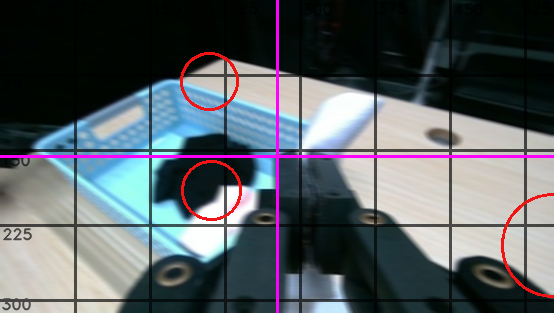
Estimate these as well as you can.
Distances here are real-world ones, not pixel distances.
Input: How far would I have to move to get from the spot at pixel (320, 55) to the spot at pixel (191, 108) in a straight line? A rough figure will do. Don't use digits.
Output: one hundred seventy-seven centimetres
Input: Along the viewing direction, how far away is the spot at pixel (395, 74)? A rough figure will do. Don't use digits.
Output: two hundred one centimetres
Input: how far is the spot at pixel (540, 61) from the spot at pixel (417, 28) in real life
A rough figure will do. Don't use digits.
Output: eighty-four centimetres
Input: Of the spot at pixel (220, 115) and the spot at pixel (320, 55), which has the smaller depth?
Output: the spot at pixel (220, 115)
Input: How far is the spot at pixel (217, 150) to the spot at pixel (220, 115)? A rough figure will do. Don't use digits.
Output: six centimetres
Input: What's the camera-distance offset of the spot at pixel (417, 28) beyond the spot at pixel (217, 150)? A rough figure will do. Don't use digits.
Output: one hundred thirty-nine centimetres
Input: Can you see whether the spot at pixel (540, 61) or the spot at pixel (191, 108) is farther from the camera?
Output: the spot at pixel (540, 61)
